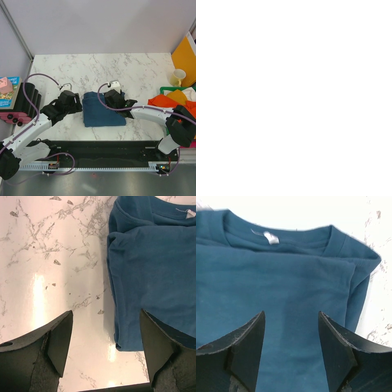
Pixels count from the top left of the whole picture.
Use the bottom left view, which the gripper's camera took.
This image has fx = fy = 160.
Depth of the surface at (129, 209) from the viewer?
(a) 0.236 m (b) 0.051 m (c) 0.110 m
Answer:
a
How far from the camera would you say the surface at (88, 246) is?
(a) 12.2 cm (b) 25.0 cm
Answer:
b
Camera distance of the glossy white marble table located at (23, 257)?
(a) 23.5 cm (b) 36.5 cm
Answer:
a
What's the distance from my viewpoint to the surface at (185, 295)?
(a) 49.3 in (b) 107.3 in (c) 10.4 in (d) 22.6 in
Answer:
c
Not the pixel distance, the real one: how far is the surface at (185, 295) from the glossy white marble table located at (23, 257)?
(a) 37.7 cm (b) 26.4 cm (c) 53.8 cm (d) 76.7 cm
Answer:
b
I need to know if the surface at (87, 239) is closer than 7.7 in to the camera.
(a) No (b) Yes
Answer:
a
